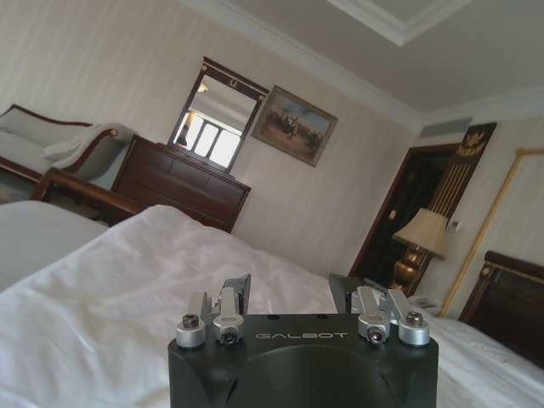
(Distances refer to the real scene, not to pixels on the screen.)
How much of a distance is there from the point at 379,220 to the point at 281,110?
1.685m

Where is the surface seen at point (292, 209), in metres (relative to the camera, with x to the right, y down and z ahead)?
(0.221, 0.012, 3.831)

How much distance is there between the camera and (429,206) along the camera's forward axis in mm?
3183

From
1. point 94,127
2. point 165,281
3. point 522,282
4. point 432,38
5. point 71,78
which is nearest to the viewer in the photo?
point 165,281

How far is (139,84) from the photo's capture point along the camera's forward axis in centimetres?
338.3

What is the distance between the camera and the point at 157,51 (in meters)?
3.377

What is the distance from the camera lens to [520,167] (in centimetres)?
241.6

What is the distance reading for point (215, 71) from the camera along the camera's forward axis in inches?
135.37

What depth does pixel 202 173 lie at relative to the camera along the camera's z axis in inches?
124.61

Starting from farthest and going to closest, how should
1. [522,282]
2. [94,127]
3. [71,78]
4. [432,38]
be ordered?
[71,78], [94,127], [432,38], [522,282]

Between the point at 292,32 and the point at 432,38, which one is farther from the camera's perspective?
the point at 292,32

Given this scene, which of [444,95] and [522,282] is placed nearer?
[522,282]

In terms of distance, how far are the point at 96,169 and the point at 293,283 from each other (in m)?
2.451

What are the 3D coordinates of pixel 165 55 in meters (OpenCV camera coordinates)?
(-1.104, -1.562, 3.396)

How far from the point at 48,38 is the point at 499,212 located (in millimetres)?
4230

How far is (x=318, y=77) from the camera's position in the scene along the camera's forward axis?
3711mm

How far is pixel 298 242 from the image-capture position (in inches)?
153.01

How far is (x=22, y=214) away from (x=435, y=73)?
323.0 centimetres

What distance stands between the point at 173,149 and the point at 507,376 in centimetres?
320.8

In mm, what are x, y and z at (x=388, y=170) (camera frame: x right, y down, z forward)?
(1368, -455, 3991)

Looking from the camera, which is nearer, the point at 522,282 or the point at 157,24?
the point at 522,282

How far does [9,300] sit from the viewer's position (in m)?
0.417

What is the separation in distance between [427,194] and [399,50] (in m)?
1.620
